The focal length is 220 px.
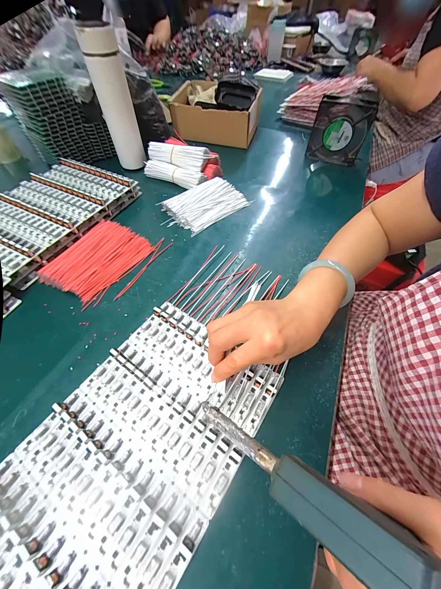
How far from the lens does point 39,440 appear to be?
0.23 m

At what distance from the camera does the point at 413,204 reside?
27.0cm

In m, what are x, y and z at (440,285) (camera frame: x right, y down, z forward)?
(0.180, -0.007, 0.181)

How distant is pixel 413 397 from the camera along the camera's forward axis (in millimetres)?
204

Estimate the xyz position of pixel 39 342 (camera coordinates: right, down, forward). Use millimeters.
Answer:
(-239, 63, 291)

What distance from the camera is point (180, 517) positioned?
0.642ft

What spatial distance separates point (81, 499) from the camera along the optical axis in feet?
0.67

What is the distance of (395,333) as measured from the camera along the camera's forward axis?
0.22 m

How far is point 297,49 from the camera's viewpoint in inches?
47.10

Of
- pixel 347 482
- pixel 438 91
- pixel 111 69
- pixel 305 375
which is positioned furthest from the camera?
pixel 438 91

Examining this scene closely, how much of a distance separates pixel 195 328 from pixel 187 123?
572 mm

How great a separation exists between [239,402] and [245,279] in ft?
0.60

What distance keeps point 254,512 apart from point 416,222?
361 mm

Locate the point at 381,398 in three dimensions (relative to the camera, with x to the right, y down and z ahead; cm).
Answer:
(20.6, 13.3, 28.2)

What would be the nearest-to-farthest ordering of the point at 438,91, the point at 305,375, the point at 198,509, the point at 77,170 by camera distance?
the point at 198,509
the point at 305,375
the point at 77,170
the point at 438,91

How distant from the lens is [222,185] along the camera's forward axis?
47.1 centimetres

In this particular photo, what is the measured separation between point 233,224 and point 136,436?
36.8 cm

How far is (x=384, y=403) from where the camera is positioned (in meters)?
0.28

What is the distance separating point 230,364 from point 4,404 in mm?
260

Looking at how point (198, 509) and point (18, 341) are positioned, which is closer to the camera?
point (198, 509)

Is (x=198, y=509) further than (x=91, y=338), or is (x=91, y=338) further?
(x=91, y=338)

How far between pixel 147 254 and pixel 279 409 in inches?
12.10
